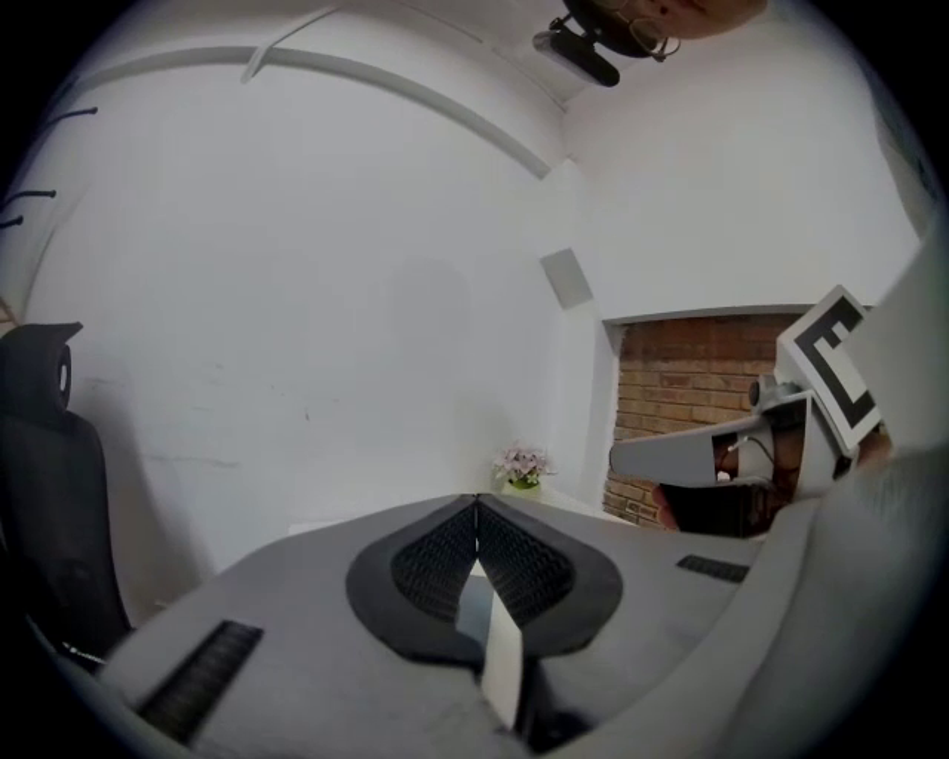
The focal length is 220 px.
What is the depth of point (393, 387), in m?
0.55
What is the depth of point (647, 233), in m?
0.67
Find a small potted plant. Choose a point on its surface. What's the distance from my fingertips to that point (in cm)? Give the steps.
Where the fingertips would meet: pixel (492, 480), depth ≈ 11.0 cm
Small potted plant: pixel (519, 464), depth ≈ 62.9 cm
Ahead = object depth - fingertip depth = 62.9 - 11.0 = 51.9 cm
Right of the fingertips ≈ 11.9 cm
Down from the fingertips ≈ 20.5 cm
Total distance = sqrt(ahead^2 + right^2 + down^2) = sqrt(51.9^2 + 11.9^2 + 20.5^2) = 57.1 cm
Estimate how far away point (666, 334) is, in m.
0.75
